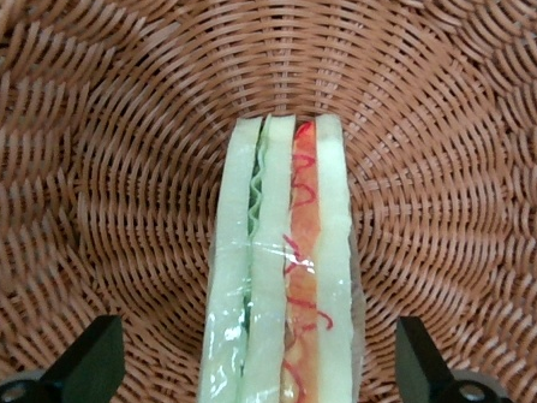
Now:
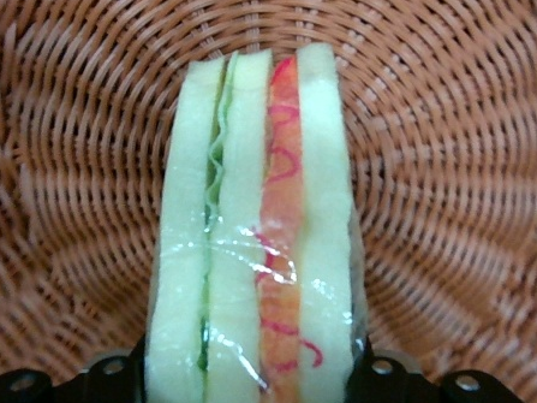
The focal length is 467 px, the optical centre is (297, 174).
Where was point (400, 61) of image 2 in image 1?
[393, 138]
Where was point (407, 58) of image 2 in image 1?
[398, 136]
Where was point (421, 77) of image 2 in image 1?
[407, 152]
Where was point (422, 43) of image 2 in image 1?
[410, 125]
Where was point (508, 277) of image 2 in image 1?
[465, 309]
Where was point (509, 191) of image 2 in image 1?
[470, 243]
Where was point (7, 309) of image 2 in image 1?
[60, 310]
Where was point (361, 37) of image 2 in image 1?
[363, 116]
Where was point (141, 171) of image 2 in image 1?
[180, 206]
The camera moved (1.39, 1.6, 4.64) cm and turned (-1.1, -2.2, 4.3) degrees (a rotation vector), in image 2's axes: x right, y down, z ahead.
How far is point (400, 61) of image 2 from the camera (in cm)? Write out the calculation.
Same point in image 1: (393, 138)
Lens distortion: small
With the camera's turn undone = (393, 138) rotated by (1.1, 2.2, -4.3) degrees = (409, 121)
Disparity in y = 121 − 61 = 60 px
Pixels from centre = 121 − 174 = -53 px
Depth = (focal length × move down − pixels from centre × move ahead) / disparity = (467 × 1.6 − (-53) × 4.64) / 60 = (747.2 − (-245.92)) / 60 = 993.12 / 60 = 16.6 cm
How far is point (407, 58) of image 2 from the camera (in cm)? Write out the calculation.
Same point in image 1: (398, 136)
Lens distortion: small
With the camera's turn undone = (398, 136) rotated by (1.1, 2.2, -4.3) degrees = (414, 118)
Disparity in y = 118 − 58 = 60 px
Pixels from centre = 118 − 174 = -56 px
Depth = (focal length × move down − pixels from centre × move ahead) / disparity = (467 × 1.6 − (-56) × 4.64) / 60 = (747.2 − (-259.84)) / 60 = 1007.04 / 60 = 16.8 cm
